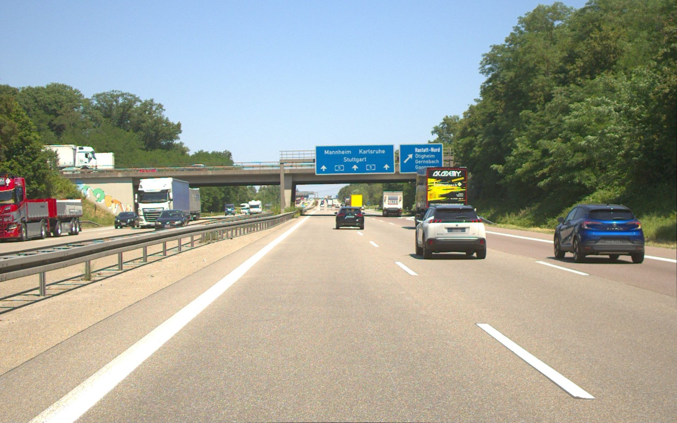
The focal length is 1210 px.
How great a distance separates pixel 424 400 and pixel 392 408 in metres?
0.43

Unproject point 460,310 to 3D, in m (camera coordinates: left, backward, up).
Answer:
(-1.83, -17.81, -1.51)

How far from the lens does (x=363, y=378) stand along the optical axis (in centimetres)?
1086

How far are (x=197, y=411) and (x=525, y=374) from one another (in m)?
3.42

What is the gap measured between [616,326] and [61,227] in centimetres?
5995

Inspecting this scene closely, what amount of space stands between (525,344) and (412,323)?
248 cm

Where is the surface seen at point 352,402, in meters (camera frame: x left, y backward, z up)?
(-0.13, -9.48, -1.52)

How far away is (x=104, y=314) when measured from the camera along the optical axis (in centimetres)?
1706

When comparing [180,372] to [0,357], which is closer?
[180,372]

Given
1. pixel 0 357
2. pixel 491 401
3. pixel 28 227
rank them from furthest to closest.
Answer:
1. pixel 28 227
2. pixel 0 357
3. pixel 491 401

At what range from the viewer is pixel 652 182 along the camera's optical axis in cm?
6890

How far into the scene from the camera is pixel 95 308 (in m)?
18.2

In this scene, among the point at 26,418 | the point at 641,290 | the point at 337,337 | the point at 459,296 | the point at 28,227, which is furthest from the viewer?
the point at 28,227

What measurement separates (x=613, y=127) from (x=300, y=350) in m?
69.2

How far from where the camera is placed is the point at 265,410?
904 centimetres

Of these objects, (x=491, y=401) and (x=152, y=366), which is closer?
(x=491, y=401)

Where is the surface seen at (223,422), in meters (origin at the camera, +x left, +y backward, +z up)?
(0.80, -8.63, -1.53)

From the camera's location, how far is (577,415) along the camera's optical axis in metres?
8.99

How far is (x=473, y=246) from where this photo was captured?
3242 cm

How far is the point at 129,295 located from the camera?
824 inches

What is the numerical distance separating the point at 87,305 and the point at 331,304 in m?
3.79

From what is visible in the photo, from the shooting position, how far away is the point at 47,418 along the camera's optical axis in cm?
885

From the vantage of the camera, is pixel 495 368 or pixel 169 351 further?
pixel 169 351
